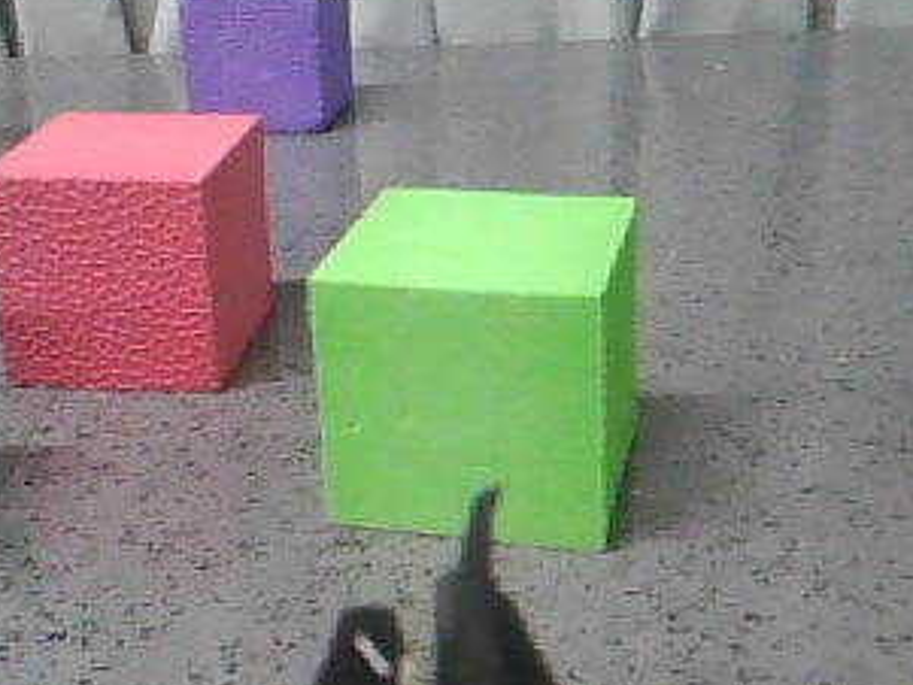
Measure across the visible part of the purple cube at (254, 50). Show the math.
Actual size: about 7.2 cm
Opposite edges: (183, 50), (350, 50)
Size in pixels = 350 - 183 = 167 px
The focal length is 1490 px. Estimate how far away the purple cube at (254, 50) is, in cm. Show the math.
Distance = focal length * actual size / size in pixels = 1490 * 7.2 / 167 = 64.2 cm
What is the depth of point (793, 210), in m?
0.51
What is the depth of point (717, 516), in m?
0.33
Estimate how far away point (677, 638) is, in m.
0.28
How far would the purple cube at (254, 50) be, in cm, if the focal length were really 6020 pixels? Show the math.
Distance = focal length * actual size / size in pixels = 6020 * 7.2 / 167 = 259.5 cm
